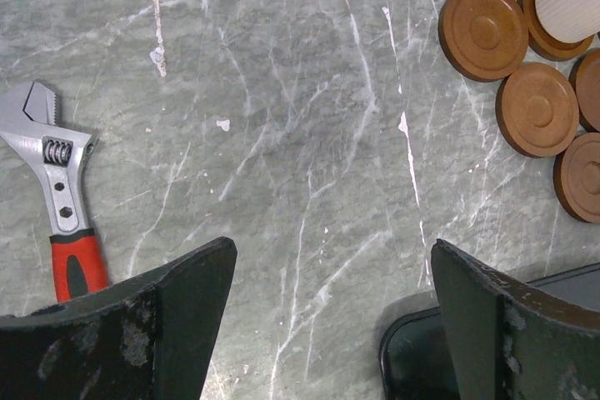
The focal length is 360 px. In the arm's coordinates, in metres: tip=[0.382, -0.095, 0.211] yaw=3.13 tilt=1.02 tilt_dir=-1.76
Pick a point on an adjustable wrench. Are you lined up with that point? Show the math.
Adjustable wrench: at (53, 147)
Spot straight below the gripper: (281, 241)
Gap right in the picture ≈ -0.183 m
Gap up in the picture ≈ 0.071 m
Picture right, in the arm's axes = (cos(yaw), sin(yaw)) = (cos(3.13), sin(3.13)) = (-1.000, 0.012)
Picture up, in the arm's axes = (-sin(yaw), cos(yaw)) = (-0.012, -1.000)
Move = gap right × picture right + gap up × picture up = -0.183 × (-1.000, 0.012) + 0.071 × (-0.012, -1.000) = (0.182, -0.073) m
Target = tip + move = (0.382, -0.095) + (0.182, -0.073) = (0.564, -0.168) m
Length of the move = √(0.182² + (-0.073)²) = 0.196 m
Lined up (within 0.02 m)? 0.196 ≥ 0.02, so no
